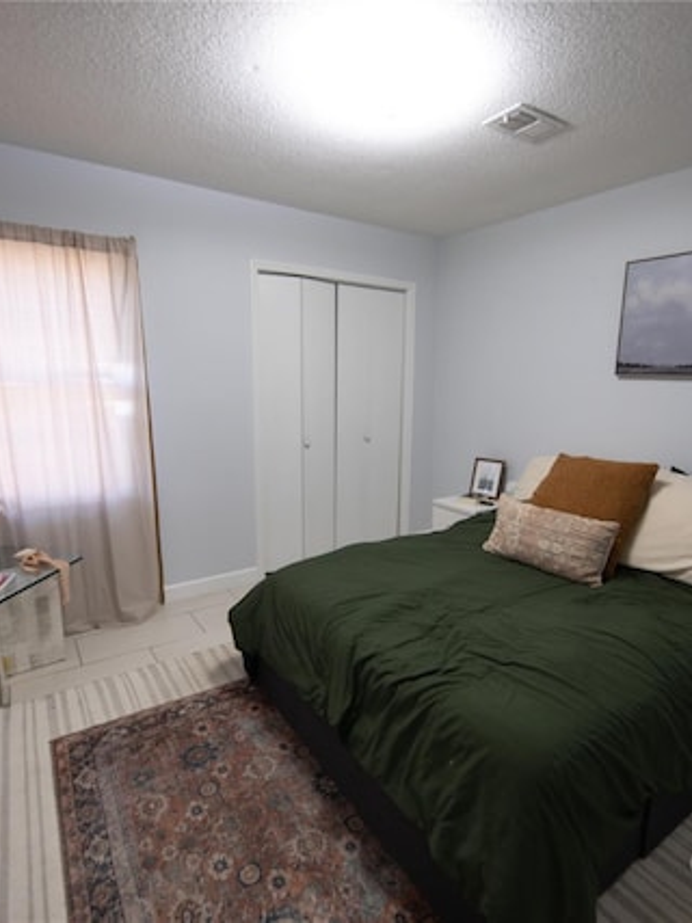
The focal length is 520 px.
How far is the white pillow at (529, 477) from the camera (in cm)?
283.4
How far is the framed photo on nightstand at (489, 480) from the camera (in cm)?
357.0
